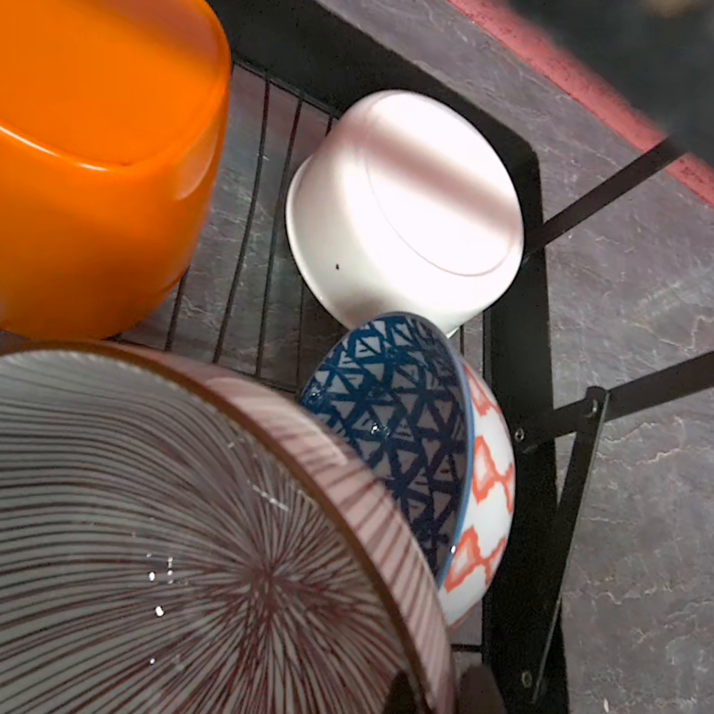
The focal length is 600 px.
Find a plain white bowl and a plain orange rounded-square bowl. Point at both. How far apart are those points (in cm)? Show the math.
Plain white bowl: pixel (403, 201), depth ≈ 24.9 cm
Plain orange rounded-square bowl: pixel (18, 75), depth ≈ 14.8 cm
Offset across the image ≈ 9.0 cm
Depth offset = 24.9 - 14.8 = 10.1 cm
Distance = √(offset across the image² + depth offset²) = √(9.0² + 10.1²) = 13.5 cm
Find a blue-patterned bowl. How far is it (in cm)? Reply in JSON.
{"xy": [385, 393], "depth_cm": 25.0}
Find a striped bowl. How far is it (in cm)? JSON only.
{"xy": [142, 586], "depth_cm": 13.5}
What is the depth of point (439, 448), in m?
0.244
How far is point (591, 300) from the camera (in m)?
0.444
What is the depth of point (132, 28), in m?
0.171
